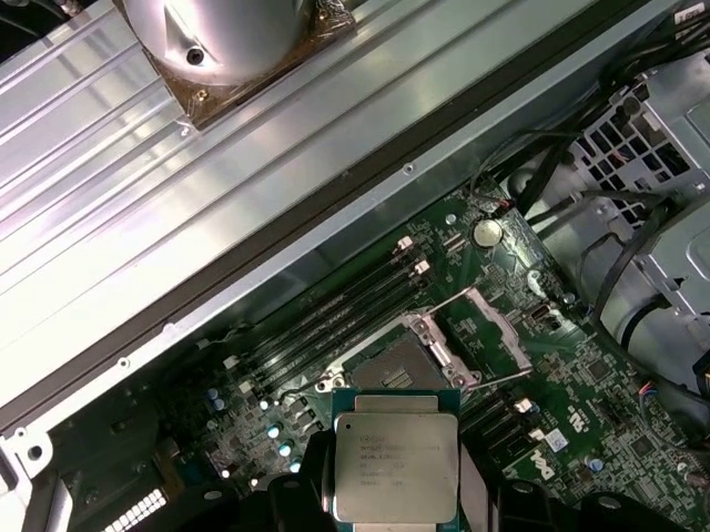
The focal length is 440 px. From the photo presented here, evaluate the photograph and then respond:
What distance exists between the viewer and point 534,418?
28.9cm

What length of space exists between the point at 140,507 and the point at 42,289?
0.680 ft

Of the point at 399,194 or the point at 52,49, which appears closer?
the point at 399,194

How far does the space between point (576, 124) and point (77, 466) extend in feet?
1.182

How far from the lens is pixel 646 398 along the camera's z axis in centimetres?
30.3

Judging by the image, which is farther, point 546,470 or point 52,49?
point 52,49

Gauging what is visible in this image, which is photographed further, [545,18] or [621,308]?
[545,18]

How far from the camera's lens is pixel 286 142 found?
0.358 metres

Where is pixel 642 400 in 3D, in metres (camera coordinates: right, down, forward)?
(0.194, 0.085, 0.291)

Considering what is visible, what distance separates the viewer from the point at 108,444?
0.225m

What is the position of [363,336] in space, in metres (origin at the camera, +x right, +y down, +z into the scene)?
(0.008, 0.045, 0.317)

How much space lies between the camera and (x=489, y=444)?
30.3 cm

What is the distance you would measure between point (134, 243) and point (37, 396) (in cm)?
20.6

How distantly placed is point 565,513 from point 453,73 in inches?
13.07

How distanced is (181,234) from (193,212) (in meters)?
0.021

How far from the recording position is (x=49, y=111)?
1.230 feet

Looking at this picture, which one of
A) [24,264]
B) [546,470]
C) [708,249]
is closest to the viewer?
[708,249]

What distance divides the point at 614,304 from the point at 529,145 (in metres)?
0.135

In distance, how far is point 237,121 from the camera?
1.192 ft

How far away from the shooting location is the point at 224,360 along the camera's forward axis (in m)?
0.304

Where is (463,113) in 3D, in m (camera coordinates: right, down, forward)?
(0.044, -0.065, 0.175)

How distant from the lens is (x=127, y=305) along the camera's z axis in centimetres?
35.4

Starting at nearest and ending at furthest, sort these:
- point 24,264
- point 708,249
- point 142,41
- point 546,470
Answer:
1. point 708,249
2. point 546,470
3. point 142,41
4. point 24,264
